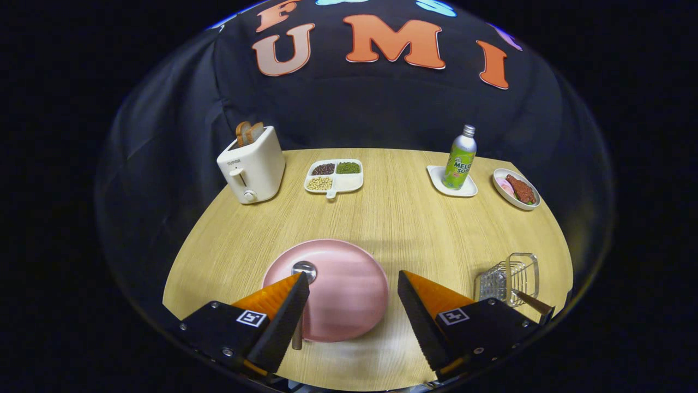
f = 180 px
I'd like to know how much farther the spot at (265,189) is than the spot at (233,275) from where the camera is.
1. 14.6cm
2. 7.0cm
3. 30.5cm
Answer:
1.
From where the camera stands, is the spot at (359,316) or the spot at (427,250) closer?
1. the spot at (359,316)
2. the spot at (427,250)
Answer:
1.
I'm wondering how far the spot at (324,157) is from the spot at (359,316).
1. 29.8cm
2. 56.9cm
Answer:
2.
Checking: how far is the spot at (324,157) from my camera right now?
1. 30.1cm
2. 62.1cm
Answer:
2.
